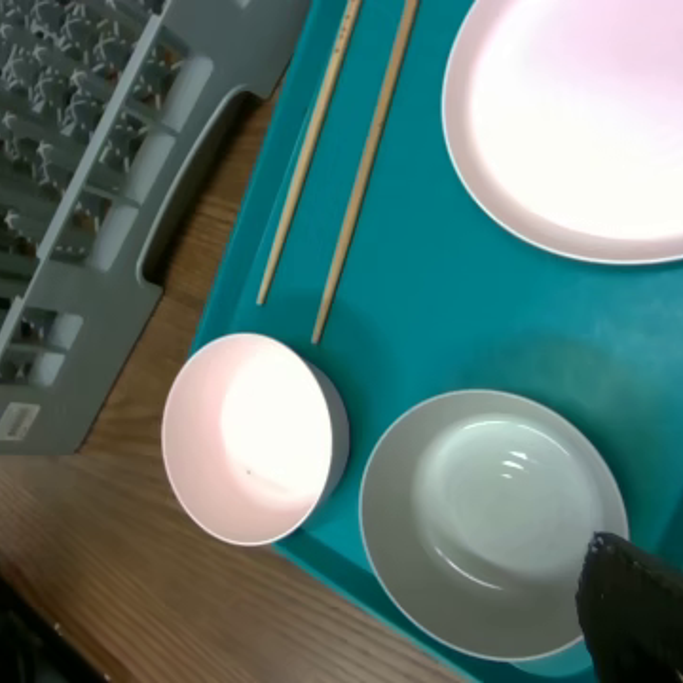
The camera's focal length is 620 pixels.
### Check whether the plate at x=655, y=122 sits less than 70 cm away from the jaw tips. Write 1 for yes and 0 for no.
1

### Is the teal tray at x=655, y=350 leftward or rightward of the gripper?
right

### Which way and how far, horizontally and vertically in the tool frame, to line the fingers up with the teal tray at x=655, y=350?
right: 17.6 cm, down: 5.4 cm

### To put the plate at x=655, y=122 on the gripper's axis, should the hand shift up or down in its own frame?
up

